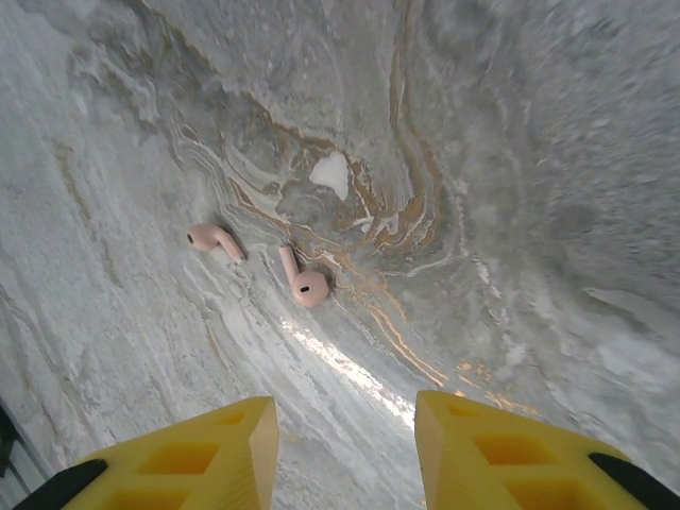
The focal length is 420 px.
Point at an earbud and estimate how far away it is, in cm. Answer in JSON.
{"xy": [204, 236], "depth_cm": 20.7}
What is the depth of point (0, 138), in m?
0.323
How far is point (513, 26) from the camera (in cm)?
14.6
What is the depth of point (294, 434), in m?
0.198
